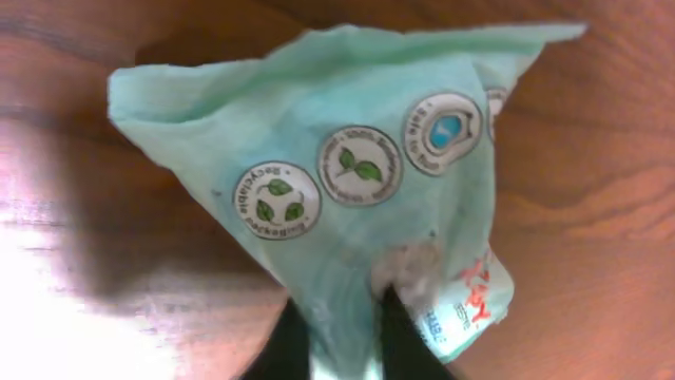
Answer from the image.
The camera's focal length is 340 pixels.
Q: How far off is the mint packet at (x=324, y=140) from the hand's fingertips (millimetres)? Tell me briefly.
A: Measured from the fingertips, the mint packet at (x=324, y=140) is 53 millimetres away.
